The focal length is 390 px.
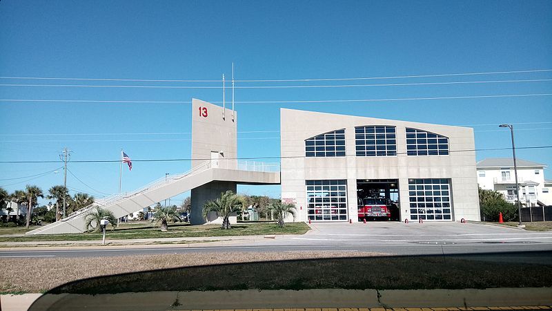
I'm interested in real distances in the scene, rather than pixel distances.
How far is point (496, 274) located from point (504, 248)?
30.1 ft

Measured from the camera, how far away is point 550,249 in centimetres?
1523

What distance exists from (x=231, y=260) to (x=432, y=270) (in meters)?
5.23

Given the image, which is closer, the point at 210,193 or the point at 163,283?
the point at 163,283

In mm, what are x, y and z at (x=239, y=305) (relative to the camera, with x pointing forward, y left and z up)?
(7031, 661, -2674)

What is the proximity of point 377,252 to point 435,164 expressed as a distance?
30904 mm

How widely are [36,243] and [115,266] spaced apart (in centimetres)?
1589

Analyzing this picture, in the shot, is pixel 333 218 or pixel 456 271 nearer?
pixel 456 271

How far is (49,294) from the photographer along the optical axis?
7.39m

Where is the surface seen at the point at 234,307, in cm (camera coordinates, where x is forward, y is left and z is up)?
(696, 73, -270)

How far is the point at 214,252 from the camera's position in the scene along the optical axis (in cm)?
1417

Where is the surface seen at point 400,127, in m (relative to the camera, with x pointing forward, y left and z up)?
(42.16, -13.37, 3.00)

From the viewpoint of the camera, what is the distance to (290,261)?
10672 millimetres

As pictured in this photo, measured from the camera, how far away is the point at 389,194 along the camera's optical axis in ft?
170

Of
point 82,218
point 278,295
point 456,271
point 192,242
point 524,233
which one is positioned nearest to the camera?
point 278,295

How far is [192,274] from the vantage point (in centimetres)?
885

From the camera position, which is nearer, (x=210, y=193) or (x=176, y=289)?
(x=176, y=289)

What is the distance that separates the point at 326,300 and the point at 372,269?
253cm

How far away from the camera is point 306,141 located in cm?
4278

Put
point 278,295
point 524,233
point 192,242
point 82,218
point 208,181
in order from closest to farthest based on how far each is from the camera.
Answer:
point 278,295 → point 192,242 → point 524,233 → point 82,218 → point 208,181

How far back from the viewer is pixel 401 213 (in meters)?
41.5

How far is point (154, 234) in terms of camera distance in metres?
26.5

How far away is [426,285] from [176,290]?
4.73 m
